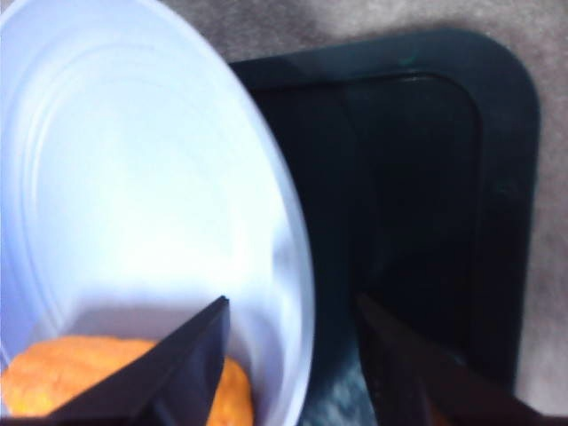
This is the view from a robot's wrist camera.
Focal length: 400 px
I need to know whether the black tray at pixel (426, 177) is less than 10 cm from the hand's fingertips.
Yes

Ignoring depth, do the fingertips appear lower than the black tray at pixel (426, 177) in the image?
Yes

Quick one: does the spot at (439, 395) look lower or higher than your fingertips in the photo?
Lower

